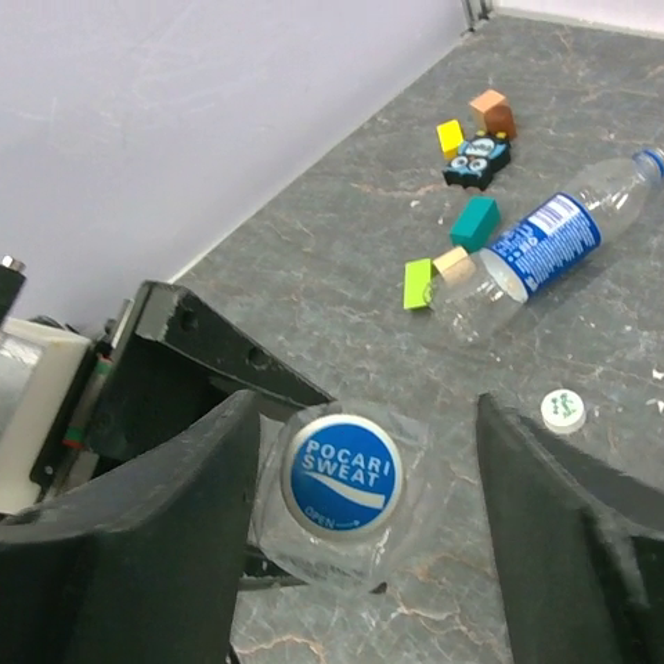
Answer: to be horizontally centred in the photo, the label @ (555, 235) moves left.
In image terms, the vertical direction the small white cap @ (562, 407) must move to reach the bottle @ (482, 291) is up.
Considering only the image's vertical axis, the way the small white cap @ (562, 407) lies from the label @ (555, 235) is down.
